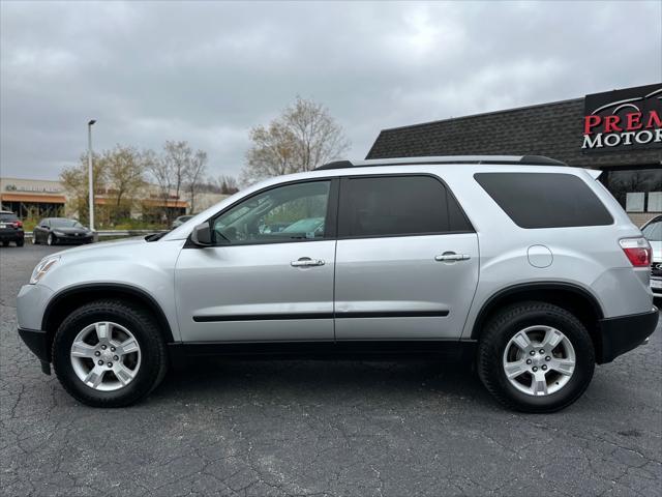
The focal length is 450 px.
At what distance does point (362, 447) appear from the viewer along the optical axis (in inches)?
112

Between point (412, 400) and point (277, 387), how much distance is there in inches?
43.5

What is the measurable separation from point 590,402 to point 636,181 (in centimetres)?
1206

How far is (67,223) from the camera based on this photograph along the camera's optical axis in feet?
75.5

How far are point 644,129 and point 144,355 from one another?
13686 millimetres

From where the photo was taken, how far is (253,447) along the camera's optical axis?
2846 mm

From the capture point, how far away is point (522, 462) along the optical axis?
2.68 metres

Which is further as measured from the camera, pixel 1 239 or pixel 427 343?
pixel 1 239

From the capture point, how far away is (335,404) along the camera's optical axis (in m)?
3.47

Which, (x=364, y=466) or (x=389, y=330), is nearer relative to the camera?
(x=364, y=466)

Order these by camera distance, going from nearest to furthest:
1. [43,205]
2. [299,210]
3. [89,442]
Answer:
[89,442]
[299,210]
[43,205]

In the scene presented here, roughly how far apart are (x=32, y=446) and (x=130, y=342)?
33.5 inches

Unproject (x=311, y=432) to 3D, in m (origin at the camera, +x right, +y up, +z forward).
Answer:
(-0.13, -1.23, 3.04)

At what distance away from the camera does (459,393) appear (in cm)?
368

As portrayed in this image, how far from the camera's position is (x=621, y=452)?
2.79 m

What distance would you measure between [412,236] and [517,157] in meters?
1.20

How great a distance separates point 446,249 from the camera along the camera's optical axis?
327 centimetres

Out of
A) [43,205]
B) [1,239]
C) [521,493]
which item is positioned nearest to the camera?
[521,493]

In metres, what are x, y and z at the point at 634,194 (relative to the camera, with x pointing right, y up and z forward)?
(8.77, 1.57, 13.13)

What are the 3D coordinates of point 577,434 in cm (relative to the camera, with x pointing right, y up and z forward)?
(164, -124, 303)

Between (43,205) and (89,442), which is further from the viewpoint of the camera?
(43,205)

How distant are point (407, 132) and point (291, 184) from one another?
14921 mm

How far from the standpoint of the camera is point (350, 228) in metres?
3.38
